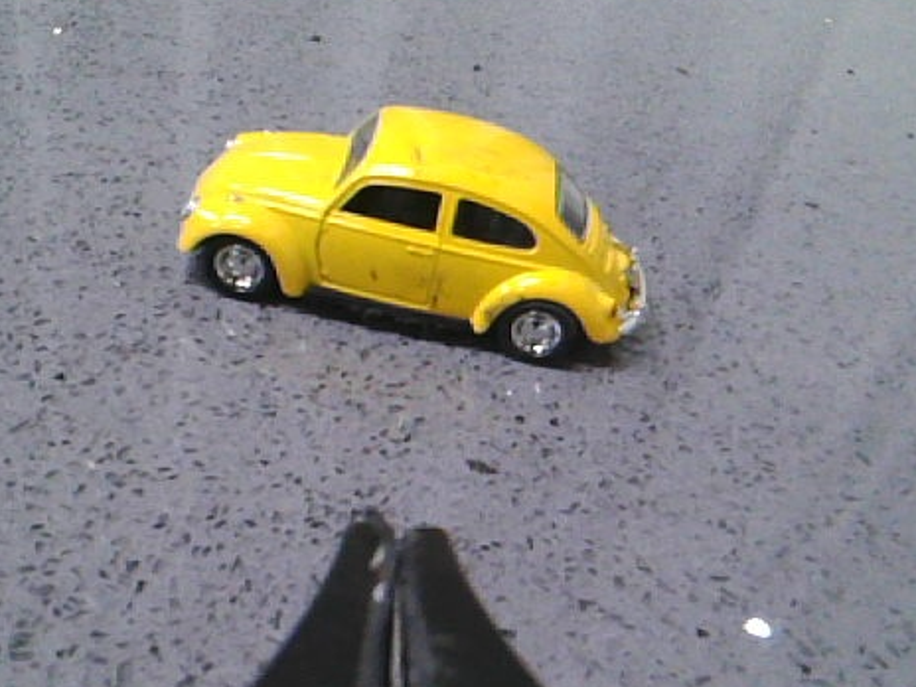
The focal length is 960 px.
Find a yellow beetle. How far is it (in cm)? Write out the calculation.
Location: (431, 212)
Endpoints: (201, 173), (641, 269)
Apparent size = √((641 - 201)² + (269 - 173)²) = 450 px
Real size ≈ 10.4 cm
Depth = focal length · real size / apparent size = 960 · 10.4 / 450 = 22.2 cm
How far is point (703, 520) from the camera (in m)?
0.190
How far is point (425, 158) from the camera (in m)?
0.204
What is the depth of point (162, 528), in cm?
16.7
